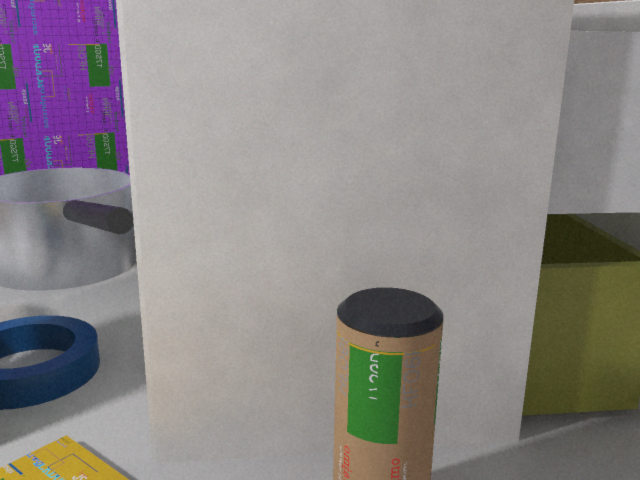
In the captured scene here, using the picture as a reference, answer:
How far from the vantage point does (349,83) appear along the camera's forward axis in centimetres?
35.4

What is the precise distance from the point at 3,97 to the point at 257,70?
91.5 cm

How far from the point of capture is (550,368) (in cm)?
44.5

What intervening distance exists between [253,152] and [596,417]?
1.032 feet

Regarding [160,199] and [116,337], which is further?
[116,337]

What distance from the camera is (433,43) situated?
1.157 ft

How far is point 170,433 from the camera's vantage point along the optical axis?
0.409m

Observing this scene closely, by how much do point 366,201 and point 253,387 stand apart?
0.136 metres

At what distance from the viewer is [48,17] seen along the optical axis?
109.8 cm

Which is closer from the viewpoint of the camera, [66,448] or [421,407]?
[421,407]

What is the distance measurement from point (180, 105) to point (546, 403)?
0.316 metres

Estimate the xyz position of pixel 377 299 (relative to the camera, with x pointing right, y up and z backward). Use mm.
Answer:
(29, -30, -330)

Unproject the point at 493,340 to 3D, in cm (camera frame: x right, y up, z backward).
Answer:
(11.1, -6.4, -41.5)

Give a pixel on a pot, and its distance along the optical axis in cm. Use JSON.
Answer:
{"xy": [56, 239], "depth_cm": 66.5}

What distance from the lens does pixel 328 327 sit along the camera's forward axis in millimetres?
398

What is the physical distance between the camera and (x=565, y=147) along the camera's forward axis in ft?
1.302

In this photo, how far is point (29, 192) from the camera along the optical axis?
2.595ft

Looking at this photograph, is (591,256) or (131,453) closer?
(131,453)
